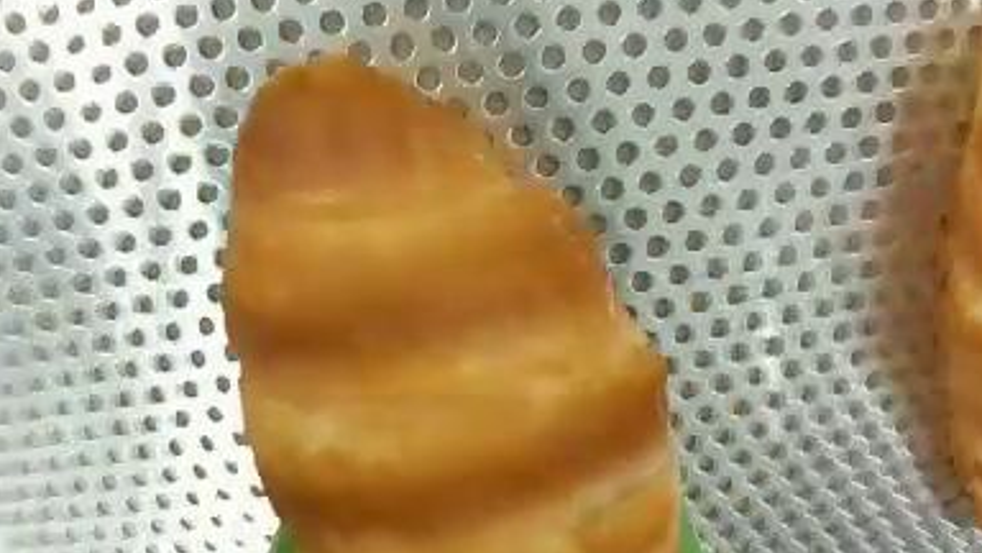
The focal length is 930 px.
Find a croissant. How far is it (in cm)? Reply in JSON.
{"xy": [451, 390], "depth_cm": 10.1}
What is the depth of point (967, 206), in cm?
17.4
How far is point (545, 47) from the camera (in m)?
0.18
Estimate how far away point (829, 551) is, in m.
0.22
